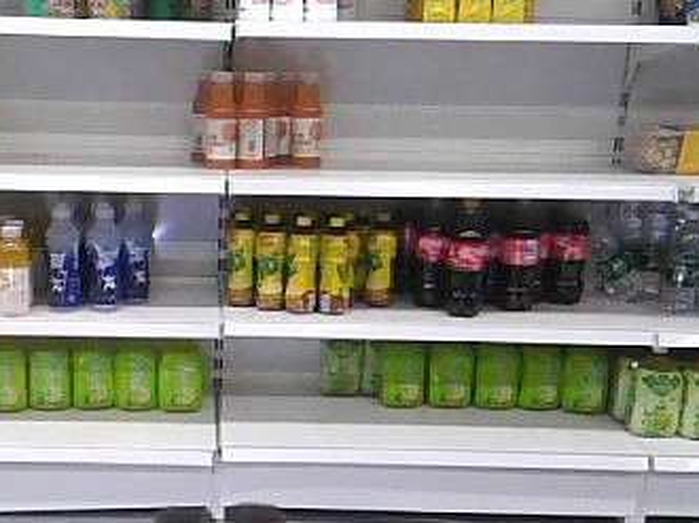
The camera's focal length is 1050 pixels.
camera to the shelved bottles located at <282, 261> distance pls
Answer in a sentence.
The shelved bottles located at <282, 261> is at a depth of 2.23 m.
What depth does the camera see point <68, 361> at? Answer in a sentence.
Measured from the camera, point <68, 361> is 2.30 m away.
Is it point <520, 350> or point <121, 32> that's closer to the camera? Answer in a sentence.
Point <520, 350> and point <121, 32> differ in depth, and the closer of them is point <121, 32>.
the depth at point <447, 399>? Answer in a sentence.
In camera coordinates, point <447, 399> has a depth of 2.45 m.
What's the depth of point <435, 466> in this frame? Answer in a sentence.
The estimated depth of point <435, 466> from the camera is 2.22 m.
